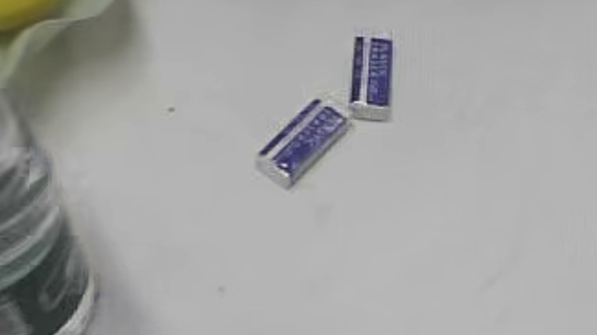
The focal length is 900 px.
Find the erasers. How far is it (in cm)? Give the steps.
Position in the image: (304, 140)
Endpoints: (267, 177), (336, 108)
Size in pixels = sqrt((336 - 267)^2 + (177 - 108)^2) = 98 px
True size ≈ 4.8 cm
Distance = focal length * true size / size in pixels = 900 * 4.8 / 98 = 44.1 cm
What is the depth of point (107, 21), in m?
0.460
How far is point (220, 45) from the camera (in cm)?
45.9
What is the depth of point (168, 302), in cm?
38.4
